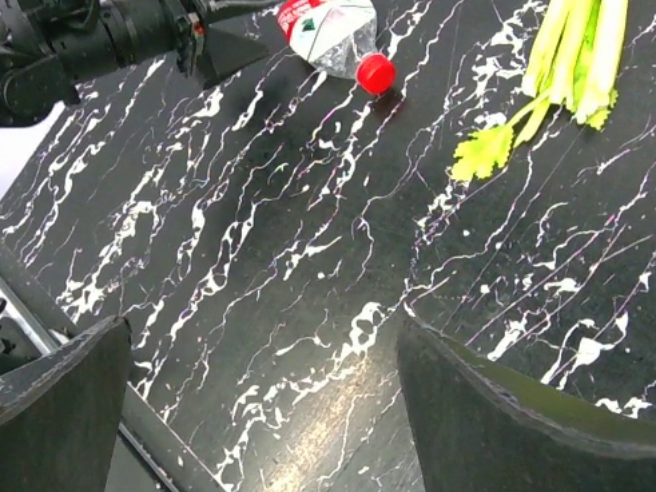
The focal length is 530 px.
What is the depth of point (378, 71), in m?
0.460
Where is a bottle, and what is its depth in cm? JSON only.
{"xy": [326, 18], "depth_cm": 49.7}
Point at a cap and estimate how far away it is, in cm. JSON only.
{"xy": [377, 71], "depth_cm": 45.9}
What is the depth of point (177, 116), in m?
0.612
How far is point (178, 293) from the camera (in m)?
0.530
